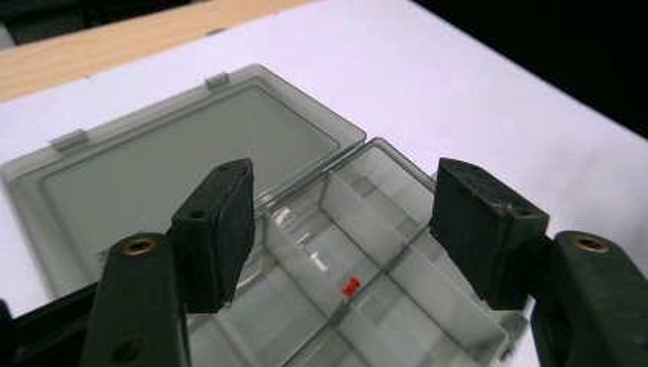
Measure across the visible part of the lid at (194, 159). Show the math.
True span ≈ 20.4 cm
Edges: (27, 230), (323, 106)
Span in pixels = sqrt((323 - 27)^2 + (230 - 106)^2) = 321 px
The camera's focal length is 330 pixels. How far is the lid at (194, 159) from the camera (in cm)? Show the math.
Distance = focal length * true span / span in pixels = 330 * 20.4 / 321 = 21.0 cm
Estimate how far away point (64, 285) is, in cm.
16.8
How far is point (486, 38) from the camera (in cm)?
49.7
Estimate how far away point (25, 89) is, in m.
0.260
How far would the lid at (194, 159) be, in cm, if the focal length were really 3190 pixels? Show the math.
Distance = focal length * true span / span in pixels = 3190 * 20.4 / 321 = 202.7 cm
